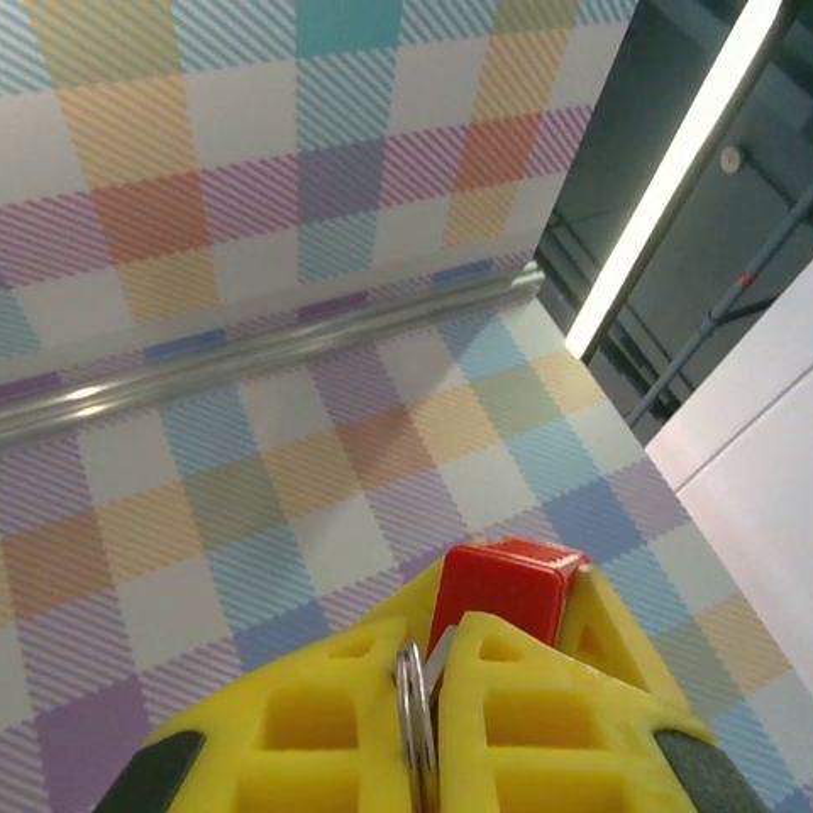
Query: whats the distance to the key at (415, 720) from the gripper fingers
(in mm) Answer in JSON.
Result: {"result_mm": 25}
